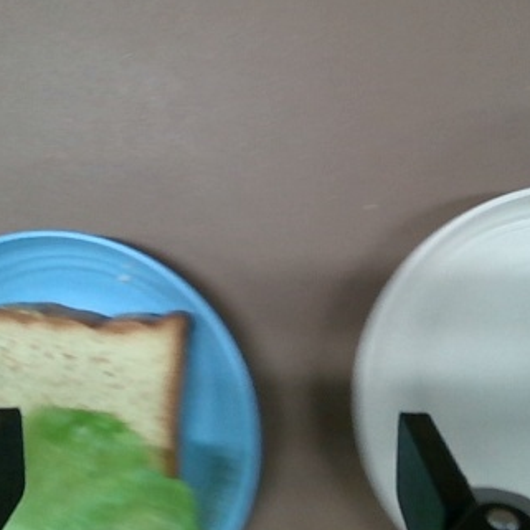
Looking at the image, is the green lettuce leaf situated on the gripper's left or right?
Left.
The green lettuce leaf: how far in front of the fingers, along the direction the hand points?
4.5 in.
